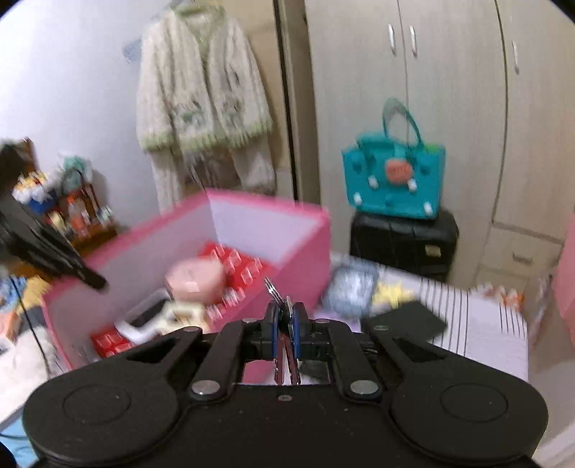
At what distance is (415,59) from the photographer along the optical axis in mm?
632

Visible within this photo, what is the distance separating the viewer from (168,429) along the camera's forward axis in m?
0.04

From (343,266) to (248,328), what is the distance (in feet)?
1.00

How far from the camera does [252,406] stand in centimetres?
5.1

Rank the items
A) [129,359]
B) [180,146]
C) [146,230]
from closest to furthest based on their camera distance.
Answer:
[129,359]
[146,230]
[180,146]

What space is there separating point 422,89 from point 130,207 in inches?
61.62

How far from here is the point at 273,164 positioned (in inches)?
51.21

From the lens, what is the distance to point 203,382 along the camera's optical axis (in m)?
0.06

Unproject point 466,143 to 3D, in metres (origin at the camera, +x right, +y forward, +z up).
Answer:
(0.604, 0.684, 0.354)

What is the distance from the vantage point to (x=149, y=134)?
81.9 centimetres

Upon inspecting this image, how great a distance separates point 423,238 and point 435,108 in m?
0.44

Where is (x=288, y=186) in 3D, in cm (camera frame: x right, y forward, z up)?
(2.0, 132.6, 31.8)

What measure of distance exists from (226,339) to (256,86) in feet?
3.81

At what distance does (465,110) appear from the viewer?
2.071 ft

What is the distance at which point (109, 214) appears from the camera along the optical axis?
1097 millimetres

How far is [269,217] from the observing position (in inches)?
13.85

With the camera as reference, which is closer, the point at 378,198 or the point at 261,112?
the point at 378,198

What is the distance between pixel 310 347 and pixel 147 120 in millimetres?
1007

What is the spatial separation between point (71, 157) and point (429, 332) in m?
1.56

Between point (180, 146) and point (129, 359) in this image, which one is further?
point (180, 146)

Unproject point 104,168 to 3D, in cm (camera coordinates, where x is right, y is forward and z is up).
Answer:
(-98.9, 118.8, 44.9)

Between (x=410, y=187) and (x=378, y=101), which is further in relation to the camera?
(x=378, y=101)

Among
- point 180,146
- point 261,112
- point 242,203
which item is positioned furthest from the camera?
point 261,112
